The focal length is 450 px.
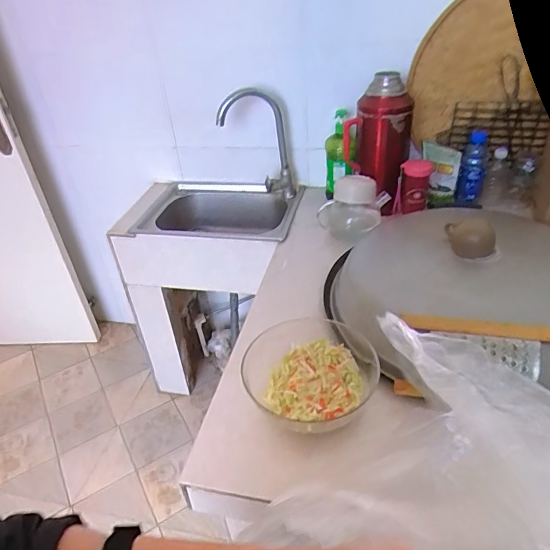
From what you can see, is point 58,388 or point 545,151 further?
point 58,388

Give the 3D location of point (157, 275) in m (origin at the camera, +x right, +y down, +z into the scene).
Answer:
(-0.353, 0.003, 1.363)

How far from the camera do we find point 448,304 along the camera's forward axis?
2.661ft

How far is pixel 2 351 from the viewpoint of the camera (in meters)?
1.86

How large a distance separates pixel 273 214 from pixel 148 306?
1.625 feet

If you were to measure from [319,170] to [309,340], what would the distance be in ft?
2.53

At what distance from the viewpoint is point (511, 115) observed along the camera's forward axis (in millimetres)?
1208

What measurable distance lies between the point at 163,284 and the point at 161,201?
253mm

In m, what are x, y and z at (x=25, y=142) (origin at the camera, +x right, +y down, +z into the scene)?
(-0.831, -0.442, 1.508)

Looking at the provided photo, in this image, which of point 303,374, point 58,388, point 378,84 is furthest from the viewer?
point 58,388

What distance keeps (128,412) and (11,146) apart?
95.5cm

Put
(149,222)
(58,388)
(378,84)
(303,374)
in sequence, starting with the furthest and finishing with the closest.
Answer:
(58,388) > (149,222) > (378,84) > (303,374)

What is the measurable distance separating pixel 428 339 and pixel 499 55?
116.5 cm

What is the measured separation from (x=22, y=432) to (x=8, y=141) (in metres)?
0.94

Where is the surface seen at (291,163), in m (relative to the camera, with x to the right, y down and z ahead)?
(0.049, -0.335, 1.357)

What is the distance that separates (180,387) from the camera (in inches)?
63.49

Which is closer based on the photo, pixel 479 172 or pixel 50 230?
pixel 479 172

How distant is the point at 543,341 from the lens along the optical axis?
715 millimetres

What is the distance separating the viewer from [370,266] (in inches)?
36.73

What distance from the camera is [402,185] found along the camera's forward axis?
118.3 centimetres

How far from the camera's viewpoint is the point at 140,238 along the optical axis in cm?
127.2

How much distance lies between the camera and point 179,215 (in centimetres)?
136.3
